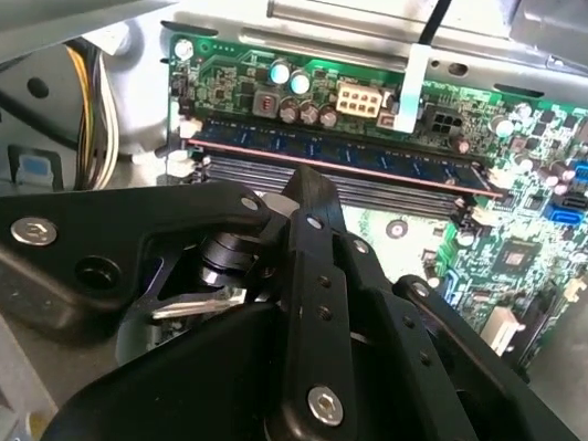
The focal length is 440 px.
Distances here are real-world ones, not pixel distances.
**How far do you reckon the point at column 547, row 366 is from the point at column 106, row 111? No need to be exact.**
30 cm

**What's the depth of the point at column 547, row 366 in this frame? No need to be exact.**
28 cm

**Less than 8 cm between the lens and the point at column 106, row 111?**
no

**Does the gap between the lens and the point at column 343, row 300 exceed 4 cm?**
yes

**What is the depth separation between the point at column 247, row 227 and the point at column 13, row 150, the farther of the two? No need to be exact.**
12 cm

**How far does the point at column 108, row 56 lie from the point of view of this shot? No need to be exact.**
20 cm

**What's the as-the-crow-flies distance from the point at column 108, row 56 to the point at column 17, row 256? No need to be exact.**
17 cm

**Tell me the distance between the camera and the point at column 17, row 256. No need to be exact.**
6 cm

